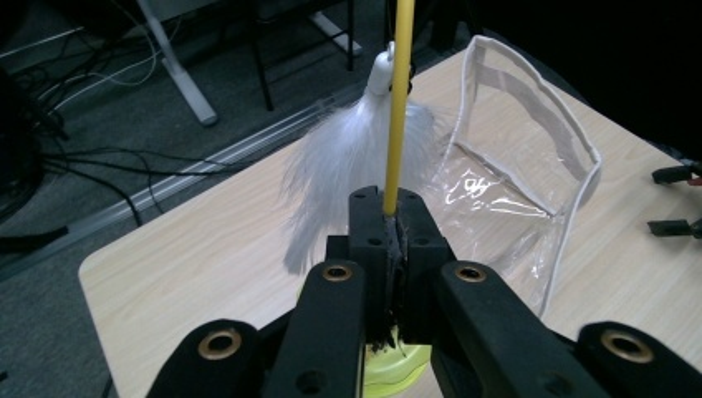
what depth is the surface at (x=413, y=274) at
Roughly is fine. 8 centimeters.
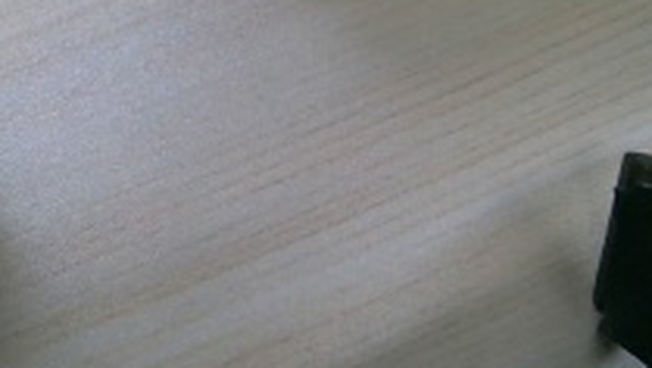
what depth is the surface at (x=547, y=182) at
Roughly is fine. 11 centimeters.
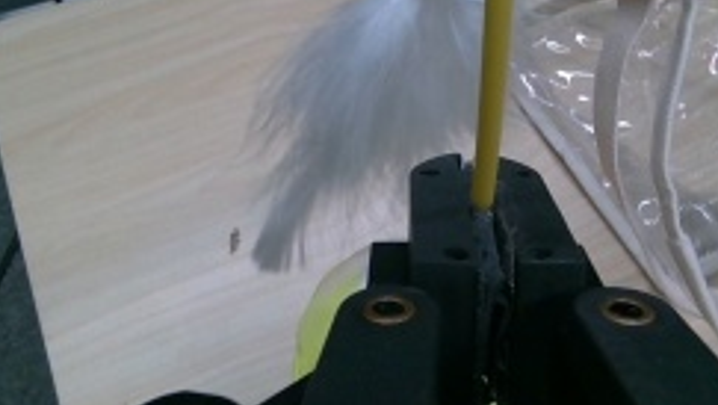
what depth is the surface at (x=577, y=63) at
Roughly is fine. 44 centimeters.
